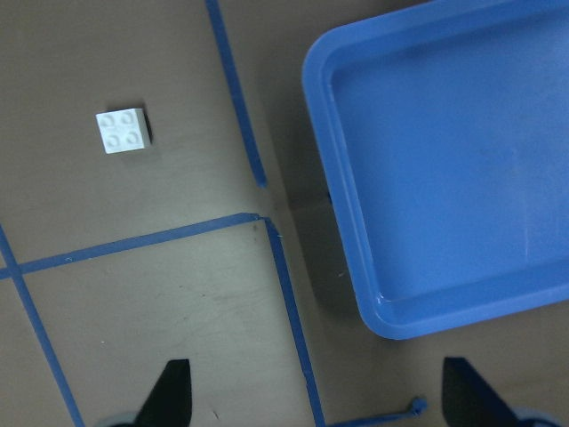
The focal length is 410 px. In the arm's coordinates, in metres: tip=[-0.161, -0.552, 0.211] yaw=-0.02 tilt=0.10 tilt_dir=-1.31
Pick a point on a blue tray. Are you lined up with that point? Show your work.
Blue tray: at (437, 100)
Spot straight below the gripper: (294, 227)
Offset right in the picture ≈ 0.123 m
Offset up in the picture ≈ 0.109 m
Picture right, in the arm's axes = (cos(yaw), sin(yaw)) = (cos(-0.02), sin(-0.02)) = (1.000, -0.020)
Picture up, in the arm's axes = (-sin(yaw), cos(yaw)) = (0.020, 1.000)
Move = offset right × picture right + offset up × picture up = 0.123 × (1.000, -0.020) + 0.109 × (0.020, 1.000) = (0.125, 0.107) m
New position = tip + move = (-0.161, -0.552) + (0.125, 0.107) = (-0.036, -0.445) m
Distance to move = √(0.125² + 0.107²) = 0.165 m
Lined up (within 0.02 m)? 0.165 ≥ 0.02, so no
